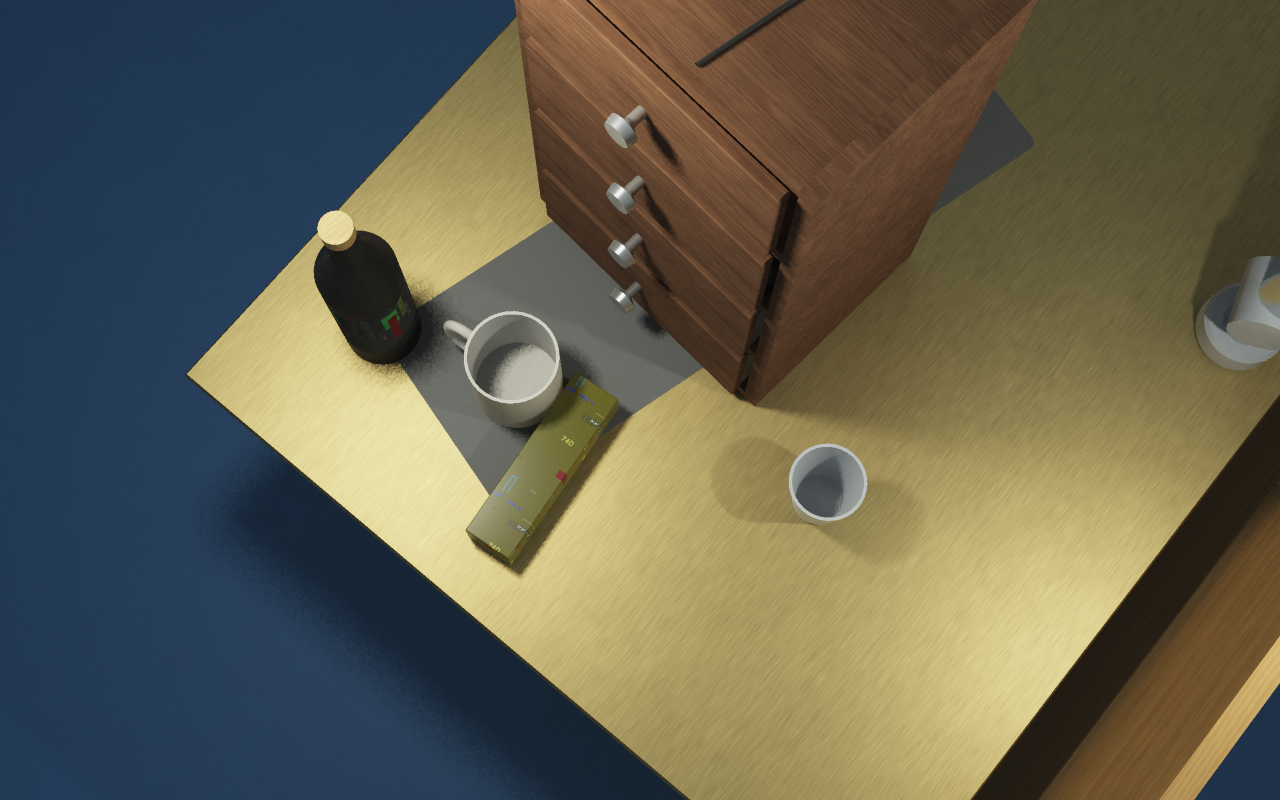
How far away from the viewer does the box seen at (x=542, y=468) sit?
around 1.69 m
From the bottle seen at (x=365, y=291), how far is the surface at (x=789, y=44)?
around 0.51 m
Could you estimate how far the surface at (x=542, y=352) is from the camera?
around 1.75 m
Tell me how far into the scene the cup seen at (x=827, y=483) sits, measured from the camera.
around 1.72 m
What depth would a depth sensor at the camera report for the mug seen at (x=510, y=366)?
around 1.75 m
